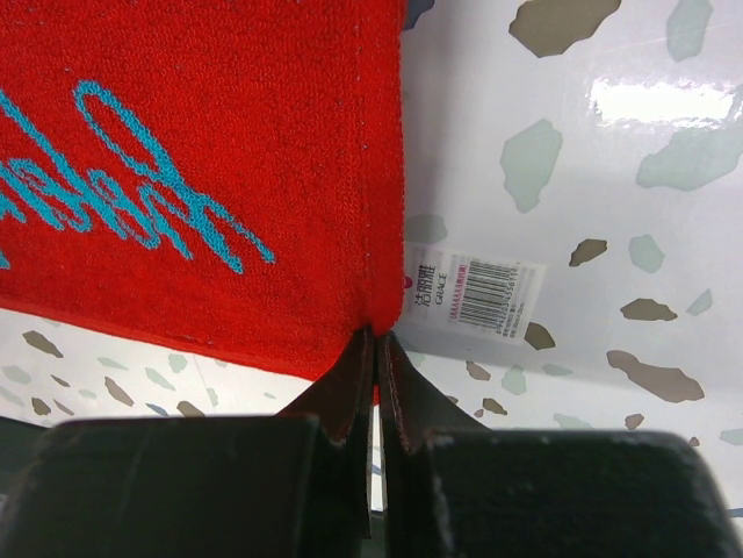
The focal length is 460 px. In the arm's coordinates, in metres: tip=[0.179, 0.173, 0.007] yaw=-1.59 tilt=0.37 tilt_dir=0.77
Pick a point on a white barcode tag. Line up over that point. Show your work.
White barcode tag: at (481, 297)
Going straight down, the gripper lands at: (376, 341)
Error right in the picture: about 0.031 m
Error up in the picture: about 0.022 m
Picture right, in the arm's axes = (cos(yaw), sin(yaw)) = (cos(-1.59), sin(-1.59)) = (-0.019, -1.000)
Picture up, in the arm's axes = (-sin(yaw), cos(yaw)) = (1.000, -0.019)
Move = error right * picture right + error up * picture up = 0.031 * (-0.019, -1.000) + 0.022 * (1.000, -0.019) = (0.021, -0.031) m
New position = tip + move = (0.179, 0.173) + (0.021, -0.031) = (0.200, 0.142) m
Length of the move = sqrt(0.021^2 + (-0.031)^2) = 0.037 m
Already lined up (within 0.02 m)? 0.037 >= 0.02, so no
